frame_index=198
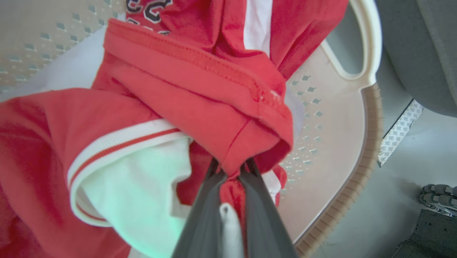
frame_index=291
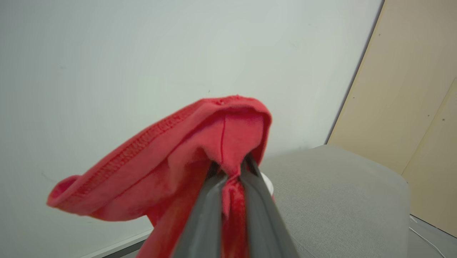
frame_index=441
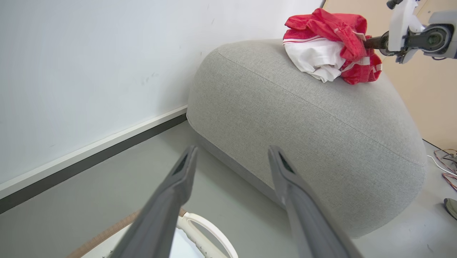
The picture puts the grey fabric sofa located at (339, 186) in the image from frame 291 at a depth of 68.1 centimeters.
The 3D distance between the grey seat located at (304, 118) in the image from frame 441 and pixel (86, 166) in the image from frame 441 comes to 53.4 centimeters.
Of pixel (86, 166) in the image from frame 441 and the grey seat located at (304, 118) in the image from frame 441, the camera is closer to the grey seat located at (304, 118) in the image from frame 441.
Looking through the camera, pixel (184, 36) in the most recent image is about 48.3 centimeters away.
